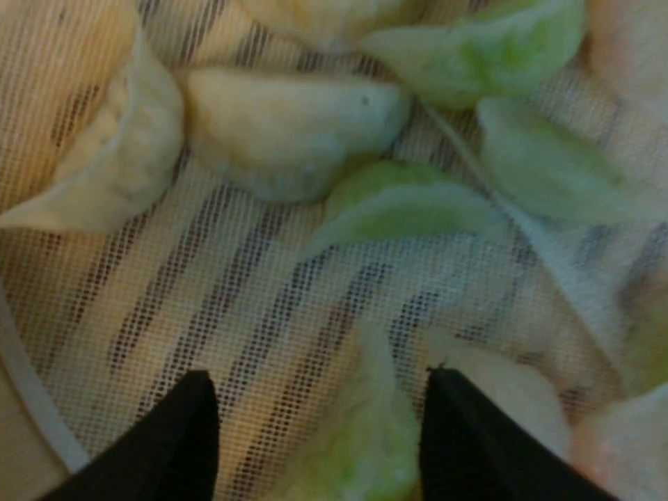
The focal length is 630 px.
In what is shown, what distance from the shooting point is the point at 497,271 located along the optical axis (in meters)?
0.150

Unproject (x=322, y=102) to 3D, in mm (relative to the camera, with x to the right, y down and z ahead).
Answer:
(-3, -32, 136)

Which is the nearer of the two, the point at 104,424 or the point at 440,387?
the point at 440,387

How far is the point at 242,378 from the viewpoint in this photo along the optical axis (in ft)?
0.470

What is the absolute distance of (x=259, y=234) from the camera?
0.483 ft

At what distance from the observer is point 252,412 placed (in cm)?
14.3

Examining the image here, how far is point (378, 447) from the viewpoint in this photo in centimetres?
13.8

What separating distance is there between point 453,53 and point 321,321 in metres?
0.068

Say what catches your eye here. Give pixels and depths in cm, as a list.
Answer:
- pale-green pleated dumpling (365, 435): 13.9 cm

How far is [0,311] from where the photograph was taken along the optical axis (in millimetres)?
131

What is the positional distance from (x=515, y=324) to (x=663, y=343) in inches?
1.34

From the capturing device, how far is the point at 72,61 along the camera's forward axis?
14.1 cm

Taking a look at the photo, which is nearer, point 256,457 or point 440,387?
point 440,387

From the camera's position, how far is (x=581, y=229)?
152mm

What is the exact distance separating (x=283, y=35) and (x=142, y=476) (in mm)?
106

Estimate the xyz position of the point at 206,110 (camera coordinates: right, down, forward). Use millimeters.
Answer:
(-29, -31, 141)

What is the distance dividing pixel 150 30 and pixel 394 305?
3.34 inches
